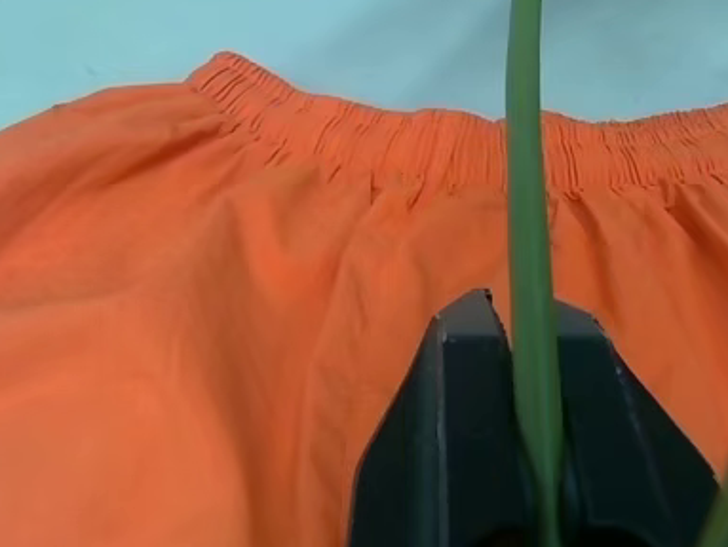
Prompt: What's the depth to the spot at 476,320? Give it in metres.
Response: ~0.080 metres

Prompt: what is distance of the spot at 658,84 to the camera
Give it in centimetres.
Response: ~29.1 centimetres

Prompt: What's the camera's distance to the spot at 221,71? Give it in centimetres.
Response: ~28.0 centimetres

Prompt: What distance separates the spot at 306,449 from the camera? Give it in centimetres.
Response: ~19.3 centimetres

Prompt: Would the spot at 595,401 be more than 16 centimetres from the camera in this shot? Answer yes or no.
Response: no

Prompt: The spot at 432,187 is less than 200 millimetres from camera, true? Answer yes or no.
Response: no

